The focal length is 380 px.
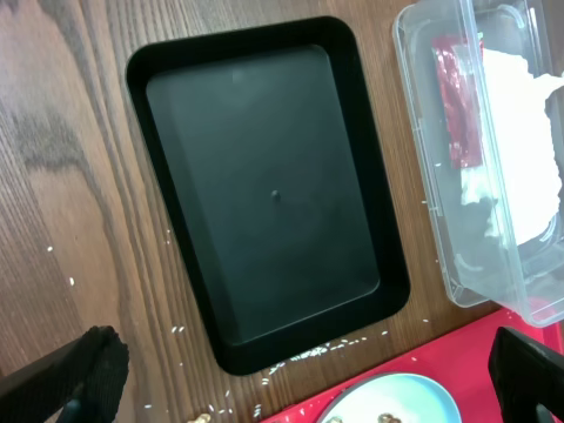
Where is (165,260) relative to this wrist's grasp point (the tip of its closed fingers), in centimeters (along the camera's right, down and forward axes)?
(-10.6, 0.8, 24.1)

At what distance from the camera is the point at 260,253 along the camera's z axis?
35.6 centimetres

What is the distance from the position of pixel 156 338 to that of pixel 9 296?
0.116 m

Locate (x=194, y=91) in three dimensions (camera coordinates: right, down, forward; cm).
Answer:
(-7.4, -10.3, 33.2)

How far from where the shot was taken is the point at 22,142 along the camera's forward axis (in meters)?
0.304

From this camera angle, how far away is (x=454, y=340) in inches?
16.33

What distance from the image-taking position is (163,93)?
1.071 feet

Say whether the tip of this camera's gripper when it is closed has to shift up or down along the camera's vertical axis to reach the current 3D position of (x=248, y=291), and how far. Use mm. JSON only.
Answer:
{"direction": "down", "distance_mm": 41}

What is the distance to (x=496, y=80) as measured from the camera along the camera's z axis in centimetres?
38.7

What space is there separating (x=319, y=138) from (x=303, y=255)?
113mm

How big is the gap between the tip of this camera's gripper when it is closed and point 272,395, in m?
0.309

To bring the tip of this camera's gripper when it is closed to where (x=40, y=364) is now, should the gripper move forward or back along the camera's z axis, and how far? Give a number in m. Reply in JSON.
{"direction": "back", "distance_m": 0.021}

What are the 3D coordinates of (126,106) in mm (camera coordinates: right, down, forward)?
(-127, -86, 320)

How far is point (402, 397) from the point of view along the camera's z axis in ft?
1.294

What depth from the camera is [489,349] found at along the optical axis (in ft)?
1.406

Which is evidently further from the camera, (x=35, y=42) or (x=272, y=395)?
(x=272, y=395)

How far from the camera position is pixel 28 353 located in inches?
12.43

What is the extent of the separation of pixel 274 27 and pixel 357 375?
34.1cm

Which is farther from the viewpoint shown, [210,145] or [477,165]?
[477,165]

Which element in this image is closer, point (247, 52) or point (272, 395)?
point (247, 52)

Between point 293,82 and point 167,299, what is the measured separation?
0.224 m

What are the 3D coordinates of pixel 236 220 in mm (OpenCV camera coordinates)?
(-40, 8, 349)

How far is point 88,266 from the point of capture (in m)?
0.322

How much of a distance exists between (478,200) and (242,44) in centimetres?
28.5

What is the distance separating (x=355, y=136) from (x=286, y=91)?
0.257 ft

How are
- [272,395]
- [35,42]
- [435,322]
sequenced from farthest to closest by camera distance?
[435,322] > [272,395] > [35,42]

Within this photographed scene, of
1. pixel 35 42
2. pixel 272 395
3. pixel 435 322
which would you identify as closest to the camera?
pixel 35 42
